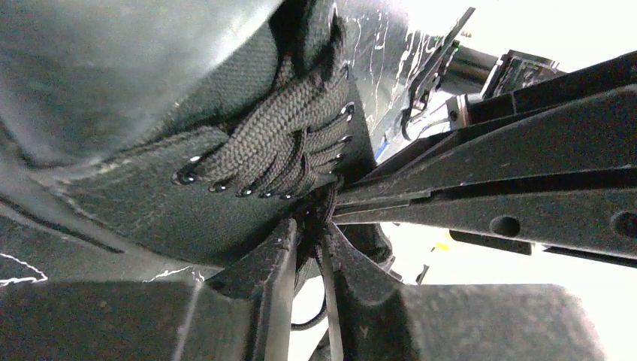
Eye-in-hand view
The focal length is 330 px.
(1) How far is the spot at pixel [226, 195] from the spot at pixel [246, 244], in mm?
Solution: Roughly 38 millimetres
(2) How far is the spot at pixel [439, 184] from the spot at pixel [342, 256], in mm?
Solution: Roughly 56 millimetres
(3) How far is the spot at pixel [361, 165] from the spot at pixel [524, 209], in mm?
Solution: Roughly 66 millimetres
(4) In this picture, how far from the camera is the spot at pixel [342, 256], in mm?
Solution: Roughly 95 millimetres
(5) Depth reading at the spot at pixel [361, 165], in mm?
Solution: Roughly 150 millimetres
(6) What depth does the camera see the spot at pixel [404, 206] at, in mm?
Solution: Roughly 134 millimetres
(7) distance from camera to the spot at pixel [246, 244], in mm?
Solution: Roughly 124 millimetres
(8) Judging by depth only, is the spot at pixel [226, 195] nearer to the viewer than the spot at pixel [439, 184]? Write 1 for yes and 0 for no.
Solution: 1
